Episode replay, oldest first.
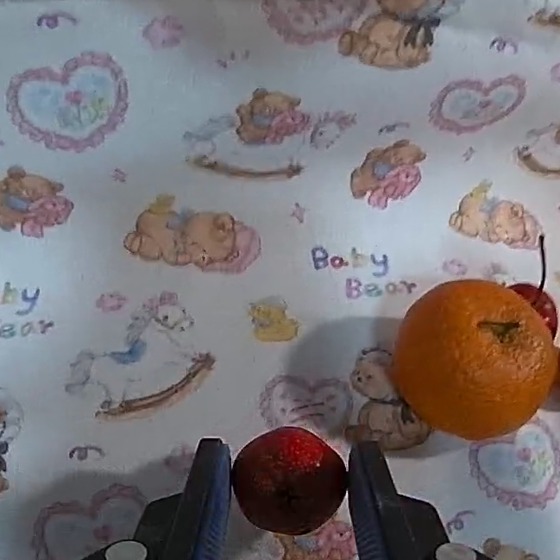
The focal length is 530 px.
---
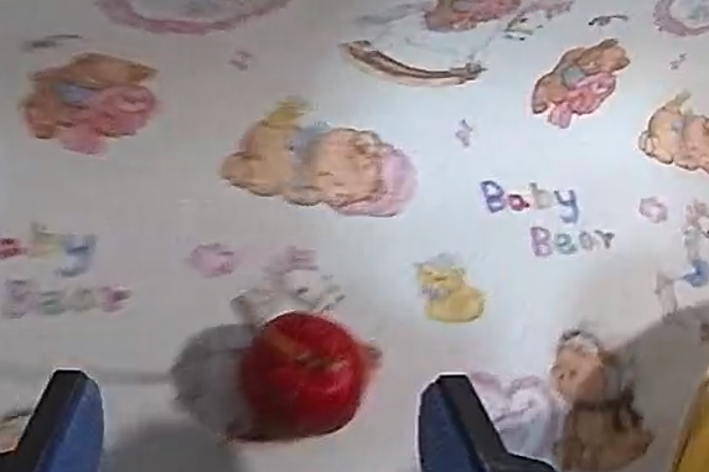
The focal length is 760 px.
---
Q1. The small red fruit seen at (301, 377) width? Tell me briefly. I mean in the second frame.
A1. Somewhere near 2.8 cm.

